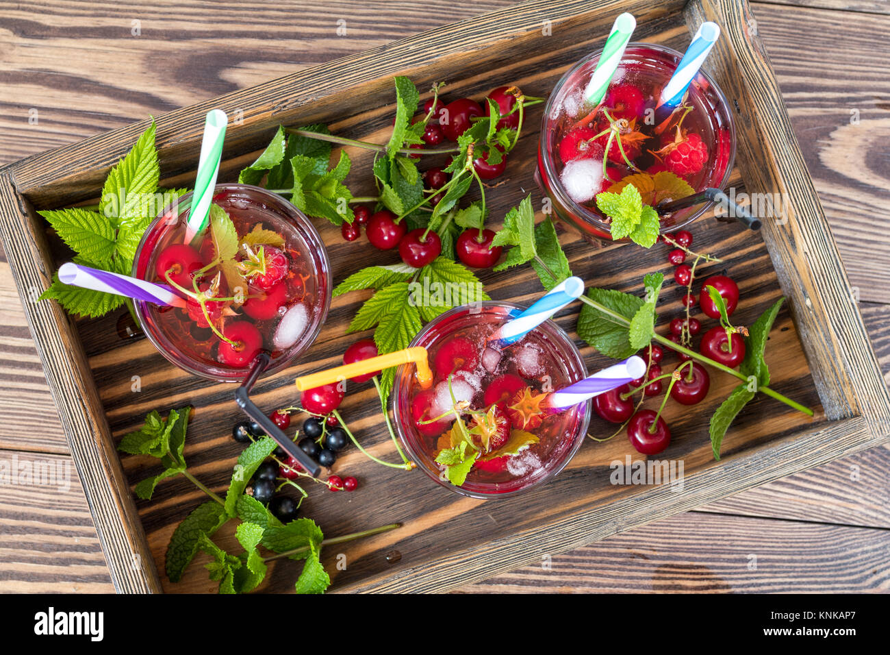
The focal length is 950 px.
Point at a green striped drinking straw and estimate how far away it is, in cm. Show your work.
Position in the image: (207, 172)
Edge pixels: (190, 242), (219, 109)
Size in the image = √((219 - 190)² + (242 - 109)²) = 136 px
Physical size ≈ 5.5 cm
Depth = focal length × physical size / size in the image = 950 × 5.5 / 136 = 38.4 cm
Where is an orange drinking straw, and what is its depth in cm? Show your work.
Position in the image: (372, 367)
Edge pixels: (296, 379), (426, 360)
Size in the image = √((426 - 296)² + (379 - 360)²) = 131 px
Physical size ≈ 5.7 cm
Depth = focal length × physical size / size in the image = 950 × 5.7 / 131 = 41.3 cm
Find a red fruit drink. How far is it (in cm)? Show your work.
Position in the image: (639, 140)
Edge pixels: (539, 165), (730, 113)
Size in the image = √((730 - 539)² + (165 - 113)²) = 198 px
Physical size ≈ 9.4 cm
Depth = focal length × physical size / size in the image = 950 × 9.4 / 198 = 45.1 cm
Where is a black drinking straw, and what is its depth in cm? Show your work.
Position in the image: (267, 421)
Edge pixels: (245, 378), (313, 477)
Size in the image = √((313 - 245)² + (477 - 378)²) = 120 px
Physical size ≈ 5.0 cm
Depth = focal length × physical size / size in the image = 950 × 5.0 / 120 = 39.6 cm
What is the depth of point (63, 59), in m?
0.506
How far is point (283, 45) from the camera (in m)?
0.509
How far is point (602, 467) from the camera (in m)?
0.470
